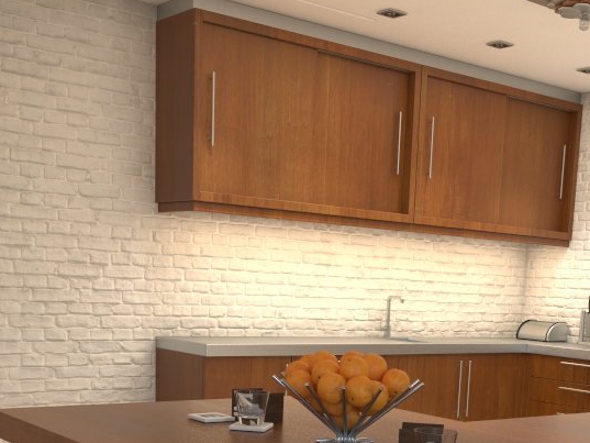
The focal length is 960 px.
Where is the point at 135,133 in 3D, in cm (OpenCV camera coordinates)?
(-92, -48, 601)

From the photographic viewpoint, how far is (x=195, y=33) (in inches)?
226

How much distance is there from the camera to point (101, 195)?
5864 millimetres

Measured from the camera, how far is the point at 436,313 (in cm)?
736

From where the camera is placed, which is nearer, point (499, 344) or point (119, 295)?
point (119, 295)

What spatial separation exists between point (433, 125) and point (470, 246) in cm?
124

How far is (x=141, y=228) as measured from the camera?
19.7ft

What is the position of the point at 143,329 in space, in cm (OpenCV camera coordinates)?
(-92, 65, 597)

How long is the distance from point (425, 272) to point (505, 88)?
55.2 inches

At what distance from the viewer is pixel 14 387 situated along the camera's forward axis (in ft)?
18.1

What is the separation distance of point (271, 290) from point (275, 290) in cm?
3

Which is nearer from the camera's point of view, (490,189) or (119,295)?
(119,295)

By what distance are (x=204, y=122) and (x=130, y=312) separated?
119cm

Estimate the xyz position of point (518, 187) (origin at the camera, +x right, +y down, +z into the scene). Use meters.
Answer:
(1.66, -0.26, 7.33)

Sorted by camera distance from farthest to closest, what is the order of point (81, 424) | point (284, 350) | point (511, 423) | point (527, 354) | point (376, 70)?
1. point (527, 354)
2. point (376, 70)
3. point (284, 350)
4. point (511, 423)
5. point (81, 424)

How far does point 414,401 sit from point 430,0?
8.19ft

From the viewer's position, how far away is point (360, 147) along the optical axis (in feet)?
21.3

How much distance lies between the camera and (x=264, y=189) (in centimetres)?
599

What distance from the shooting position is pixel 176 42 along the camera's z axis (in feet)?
19.4

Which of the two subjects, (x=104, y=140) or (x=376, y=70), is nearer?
(x=104, y=140)

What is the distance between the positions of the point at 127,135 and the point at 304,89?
109cm

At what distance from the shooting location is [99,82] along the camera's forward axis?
19.3 ft

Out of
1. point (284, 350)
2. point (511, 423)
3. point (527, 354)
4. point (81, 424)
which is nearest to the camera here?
point (81, 424)
